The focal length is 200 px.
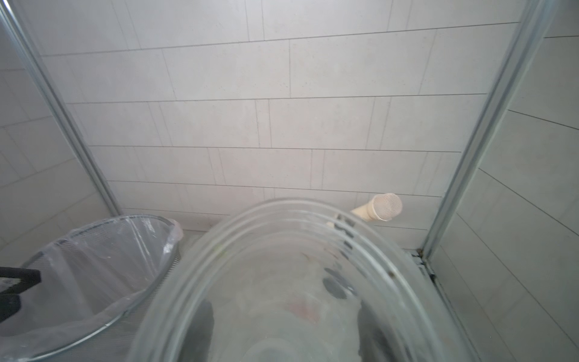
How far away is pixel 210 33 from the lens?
0.49 meters

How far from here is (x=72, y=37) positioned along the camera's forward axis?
1.758ft

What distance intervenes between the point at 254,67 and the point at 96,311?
1.973 ft

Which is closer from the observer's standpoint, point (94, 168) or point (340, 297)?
point (340, 297)

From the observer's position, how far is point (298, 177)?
2.142 feet

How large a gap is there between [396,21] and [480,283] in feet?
1.92

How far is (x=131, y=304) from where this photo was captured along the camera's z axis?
0.28 meters

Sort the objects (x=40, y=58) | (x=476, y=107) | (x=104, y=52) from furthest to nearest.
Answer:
(x=40, y=58) > (x=104, y=52) > (x=476, y=107)

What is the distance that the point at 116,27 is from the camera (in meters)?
0.51

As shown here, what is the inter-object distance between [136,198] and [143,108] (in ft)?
1.11

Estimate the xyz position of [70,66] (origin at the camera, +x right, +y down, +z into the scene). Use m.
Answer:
(-0.594, -0.332, 0.574)

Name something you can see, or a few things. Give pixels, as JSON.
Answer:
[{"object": "clear jar", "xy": [276, 244]}]

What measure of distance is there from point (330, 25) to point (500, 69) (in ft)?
1.22

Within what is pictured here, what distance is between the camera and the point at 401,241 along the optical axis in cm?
68.9

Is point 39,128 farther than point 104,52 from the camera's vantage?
Yes

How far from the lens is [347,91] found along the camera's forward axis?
0.52m

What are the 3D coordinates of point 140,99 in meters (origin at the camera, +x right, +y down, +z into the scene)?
(-0.405, -0.251, 0.588)

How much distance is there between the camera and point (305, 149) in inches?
23.88
